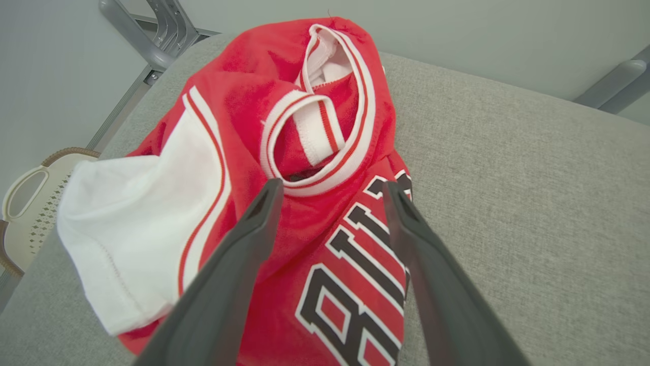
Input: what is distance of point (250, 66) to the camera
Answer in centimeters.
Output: The camera is 13.7 cm from point (250, 66).
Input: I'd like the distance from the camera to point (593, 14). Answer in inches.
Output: About 12.8 in from the camera.
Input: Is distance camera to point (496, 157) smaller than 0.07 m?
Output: no
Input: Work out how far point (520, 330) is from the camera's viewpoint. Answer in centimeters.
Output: Maybe 12.5 cm.
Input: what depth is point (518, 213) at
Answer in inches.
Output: 5.8 in, roughly.
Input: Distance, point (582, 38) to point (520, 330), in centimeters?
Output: I'd say 47.7 cm.
